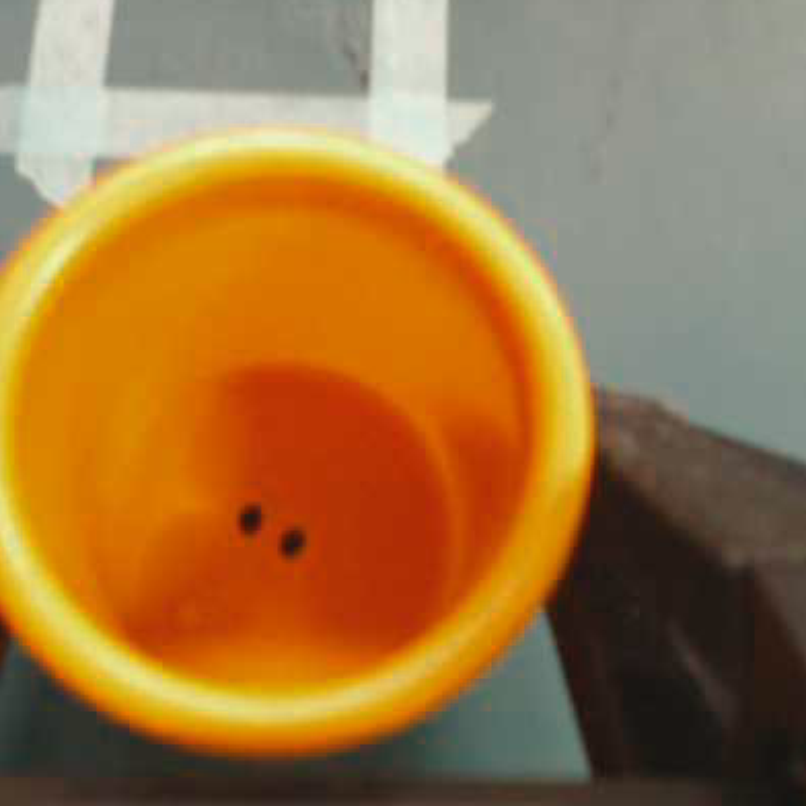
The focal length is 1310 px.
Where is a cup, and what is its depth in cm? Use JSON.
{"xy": [268, 426], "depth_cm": 15.5}
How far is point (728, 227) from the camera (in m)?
0.175
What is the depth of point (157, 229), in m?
0.129
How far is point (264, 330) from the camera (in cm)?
14.8
